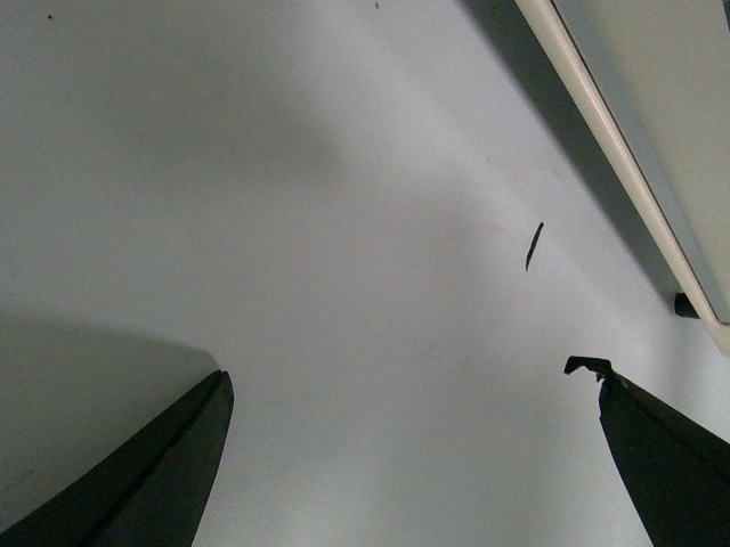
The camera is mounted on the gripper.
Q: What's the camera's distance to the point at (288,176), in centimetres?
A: Around 10.9 centimetres.
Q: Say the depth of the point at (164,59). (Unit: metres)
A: Around 0.090 metres.
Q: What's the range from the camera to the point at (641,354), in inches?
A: The camera is 10.4 inches from the point at (641,354).
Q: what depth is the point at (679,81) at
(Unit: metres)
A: Approximately 0.125 metres.
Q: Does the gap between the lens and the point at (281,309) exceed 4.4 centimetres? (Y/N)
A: Y
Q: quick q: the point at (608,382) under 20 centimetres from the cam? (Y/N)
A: Y
